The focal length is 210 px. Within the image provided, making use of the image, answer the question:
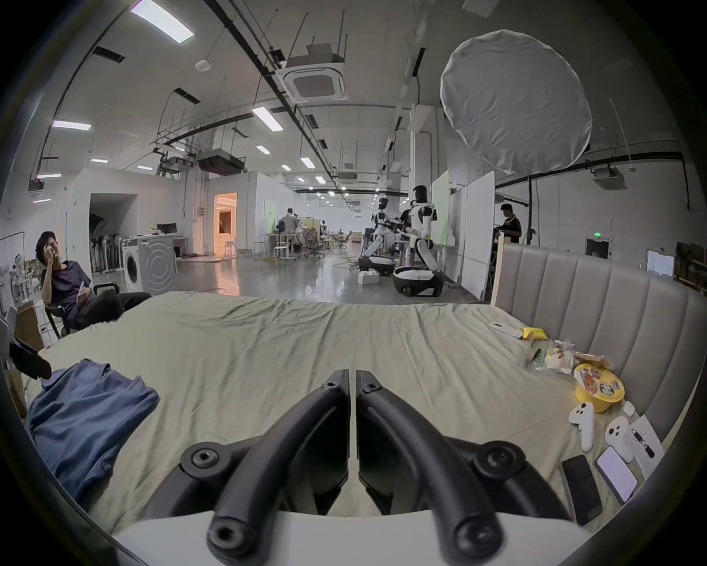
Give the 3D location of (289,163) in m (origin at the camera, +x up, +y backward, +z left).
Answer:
(4.354, -6.560, 2.319)

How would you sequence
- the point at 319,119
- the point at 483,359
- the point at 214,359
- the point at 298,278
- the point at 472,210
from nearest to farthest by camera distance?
the point at 214,359, the point at 483,359, the point at 472,210, the point at 298,278, the point at 319,119

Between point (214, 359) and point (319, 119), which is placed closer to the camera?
point (214, 359)

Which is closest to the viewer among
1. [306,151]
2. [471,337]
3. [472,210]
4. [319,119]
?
[471,337]

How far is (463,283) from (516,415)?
10.589ft

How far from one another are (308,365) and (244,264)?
5.401 metres

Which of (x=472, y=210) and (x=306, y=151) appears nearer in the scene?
(x=472, y=210)

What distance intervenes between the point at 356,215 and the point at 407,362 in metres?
6.884

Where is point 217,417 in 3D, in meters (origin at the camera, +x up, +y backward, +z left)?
(-0.255, -0.286, 0.259)

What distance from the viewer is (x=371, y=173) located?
22.731ft

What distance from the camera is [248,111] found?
11.714 feet

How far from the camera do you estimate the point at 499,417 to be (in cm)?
30.3

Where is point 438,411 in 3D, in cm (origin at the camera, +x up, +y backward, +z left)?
(-26.0, -35.2, -17.2)

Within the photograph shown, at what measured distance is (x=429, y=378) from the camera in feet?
1.501

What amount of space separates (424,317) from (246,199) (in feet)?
23.583

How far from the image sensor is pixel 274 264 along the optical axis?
16.909 feet

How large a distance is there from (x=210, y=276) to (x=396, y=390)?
4580mm

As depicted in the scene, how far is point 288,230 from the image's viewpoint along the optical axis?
19.452 ft

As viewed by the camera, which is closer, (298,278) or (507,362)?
(507,362)

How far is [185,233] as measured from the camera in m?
5.450

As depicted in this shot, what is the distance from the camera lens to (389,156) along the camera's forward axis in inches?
255.79

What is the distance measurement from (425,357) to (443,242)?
133.15 inches

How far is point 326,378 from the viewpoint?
455 millimetres
